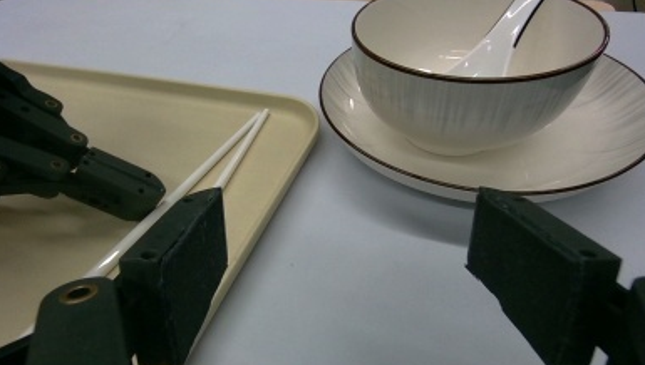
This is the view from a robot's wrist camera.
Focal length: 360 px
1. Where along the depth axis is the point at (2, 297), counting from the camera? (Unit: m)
approximately 0.164 m
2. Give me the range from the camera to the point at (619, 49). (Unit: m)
approximately 0.291 m
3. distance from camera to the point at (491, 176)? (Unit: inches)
approximately 7.7 in
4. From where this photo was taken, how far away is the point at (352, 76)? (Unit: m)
approximately 0.242 m
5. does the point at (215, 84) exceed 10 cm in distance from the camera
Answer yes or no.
yes
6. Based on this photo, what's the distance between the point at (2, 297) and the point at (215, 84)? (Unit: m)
approximately 0.198 m
